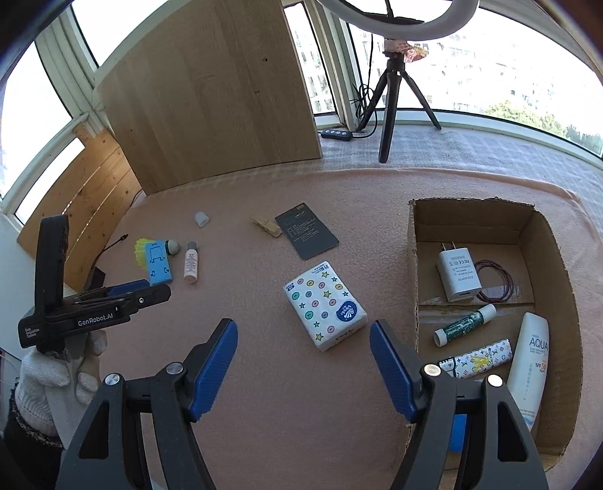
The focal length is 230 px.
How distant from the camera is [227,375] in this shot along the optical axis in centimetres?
22.7

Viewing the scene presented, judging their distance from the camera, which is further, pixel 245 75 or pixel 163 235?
pixel 163 235

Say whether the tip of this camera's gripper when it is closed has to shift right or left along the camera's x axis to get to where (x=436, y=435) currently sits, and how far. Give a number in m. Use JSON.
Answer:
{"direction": "right", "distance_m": 0.035}

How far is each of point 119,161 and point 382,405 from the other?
0.888 metres

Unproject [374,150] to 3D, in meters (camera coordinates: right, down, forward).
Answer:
(0.131, -0.202, 0.375)

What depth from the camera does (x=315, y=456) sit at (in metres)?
0.158

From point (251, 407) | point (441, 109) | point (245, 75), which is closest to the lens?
point (251, 407)

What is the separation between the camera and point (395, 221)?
27.5cm

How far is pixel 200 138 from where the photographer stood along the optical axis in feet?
1.361

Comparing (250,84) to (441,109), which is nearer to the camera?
(250,84)

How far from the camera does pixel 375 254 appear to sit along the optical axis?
0.258 meters

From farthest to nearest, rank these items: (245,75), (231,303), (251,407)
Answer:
(245,75), (231,303), (251,407)

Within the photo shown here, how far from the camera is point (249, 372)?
22.3 cm

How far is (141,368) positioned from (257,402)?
203mm

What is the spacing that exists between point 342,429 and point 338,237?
0.711 ft

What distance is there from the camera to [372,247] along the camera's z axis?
10.41 inches

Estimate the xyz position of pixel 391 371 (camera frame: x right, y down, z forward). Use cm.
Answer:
(3.5, 4.4, 8.1)

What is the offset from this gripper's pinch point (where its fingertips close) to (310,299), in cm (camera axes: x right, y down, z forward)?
(0.7, -0.1, 9.0)

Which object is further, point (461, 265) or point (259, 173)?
point (259, 173)

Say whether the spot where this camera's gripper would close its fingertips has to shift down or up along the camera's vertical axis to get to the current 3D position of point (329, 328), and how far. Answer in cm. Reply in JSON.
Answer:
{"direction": "down", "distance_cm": 2.2}

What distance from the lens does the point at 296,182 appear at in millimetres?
373

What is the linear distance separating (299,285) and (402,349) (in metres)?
0.155

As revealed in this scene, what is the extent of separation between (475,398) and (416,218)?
19.8 cm

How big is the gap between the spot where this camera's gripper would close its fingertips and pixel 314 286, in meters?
0.099

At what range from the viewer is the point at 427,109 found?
33.1 cm

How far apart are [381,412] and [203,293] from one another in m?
0.263

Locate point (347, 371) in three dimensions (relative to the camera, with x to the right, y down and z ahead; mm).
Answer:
(42, 103, 199)
